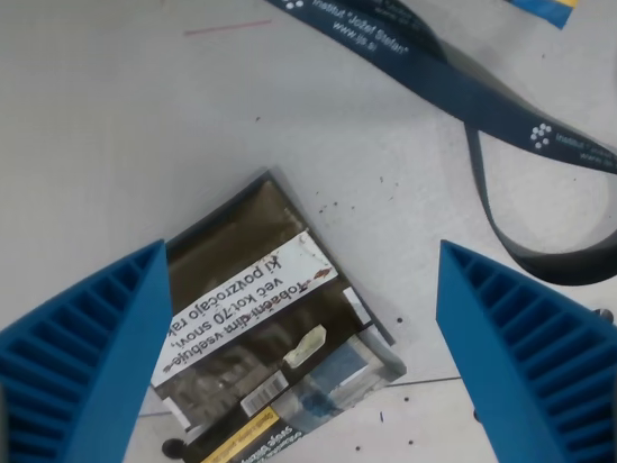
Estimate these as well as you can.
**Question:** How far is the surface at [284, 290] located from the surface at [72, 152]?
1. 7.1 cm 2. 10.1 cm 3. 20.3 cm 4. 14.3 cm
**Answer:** 4. 14.3 cm

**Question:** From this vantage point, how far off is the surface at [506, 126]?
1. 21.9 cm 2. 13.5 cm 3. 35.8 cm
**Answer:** 3. 35.8 cm

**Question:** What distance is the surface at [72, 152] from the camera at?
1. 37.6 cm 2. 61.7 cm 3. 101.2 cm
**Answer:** 1. 37.6 cm

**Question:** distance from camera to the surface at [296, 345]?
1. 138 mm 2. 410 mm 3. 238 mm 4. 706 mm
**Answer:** 2. 410 mm

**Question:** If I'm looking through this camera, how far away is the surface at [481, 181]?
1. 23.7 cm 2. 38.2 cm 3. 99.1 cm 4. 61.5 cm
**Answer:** 2. 38.2 cm

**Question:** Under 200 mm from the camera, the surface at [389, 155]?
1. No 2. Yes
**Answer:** 1. No

